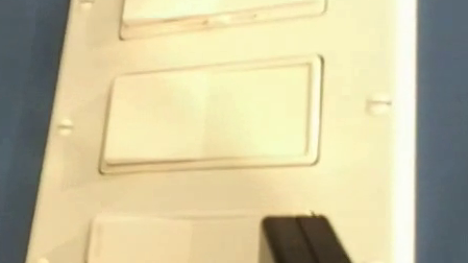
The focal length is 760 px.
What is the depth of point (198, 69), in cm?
22.3
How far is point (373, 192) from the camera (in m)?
0.191
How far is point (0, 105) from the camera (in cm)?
26.5
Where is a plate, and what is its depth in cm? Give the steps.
Pixel: (204, 192)
Edge pixels: (50, 123), (415, 125)
Size in pixels = √((415 - 50)² + (125 - 123)²) = 365 px
Actual size ≈ 10.9 cm
Distance from the camera = focal length × actual size / size in pixels = 760 × 10.9 / 365 = 22.7 cm
